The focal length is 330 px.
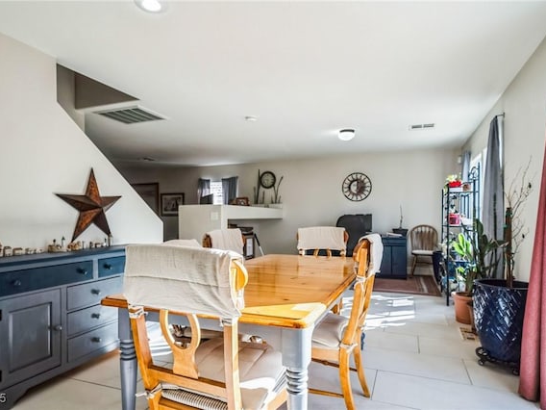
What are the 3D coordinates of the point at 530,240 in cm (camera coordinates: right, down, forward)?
(191, 26, 257)

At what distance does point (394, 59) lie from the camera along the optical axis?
8.32 feet

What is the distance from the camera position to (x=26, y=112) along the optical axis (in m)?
2.37

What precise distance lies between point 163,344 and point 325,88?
269 cm

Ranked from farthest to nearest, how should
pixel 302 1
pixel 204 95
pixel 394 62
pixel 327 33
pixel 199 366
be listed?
pixel 204 95 > pixel 394 62 > pixel 327 33 > pixel 302 1 > pixel 199 366

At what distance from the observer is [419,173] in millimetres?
6471

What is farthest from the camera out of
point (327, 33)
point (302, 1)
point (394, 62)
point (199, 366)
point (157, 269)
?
point (394, 62)

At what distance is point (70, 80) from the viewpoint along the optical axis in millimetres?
3488

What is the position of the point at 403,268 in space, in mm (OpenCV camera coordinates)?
(2279, 1104, 5970)

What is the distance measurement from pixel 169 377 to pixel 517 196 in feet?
9.90

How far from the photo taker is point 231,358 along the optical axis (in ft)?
3.58

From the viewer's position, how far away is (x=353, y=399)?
200 centimetres

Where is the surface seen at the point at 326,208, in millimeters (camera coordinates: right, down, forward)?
(1113, 70, 7075)

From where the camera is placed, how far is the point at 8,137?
7.36ft

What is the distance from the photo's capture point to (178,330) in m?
2.11

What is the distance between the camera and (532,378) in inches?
79.7

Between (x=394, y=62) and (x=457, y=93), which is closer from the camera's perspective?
(x=394, y=62)

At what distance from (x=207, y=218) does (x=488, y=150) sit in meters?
3.50

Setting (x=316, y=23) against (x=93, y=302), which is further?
(x=93, y=302)

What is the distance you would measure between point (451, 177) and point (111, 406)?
4.15 m

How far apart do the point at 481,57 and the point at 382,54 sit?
762 mm

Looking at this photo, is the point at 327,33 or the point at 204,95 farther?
the point at 204,95

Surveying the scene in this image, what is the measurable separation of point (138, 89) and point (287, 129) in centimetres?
210
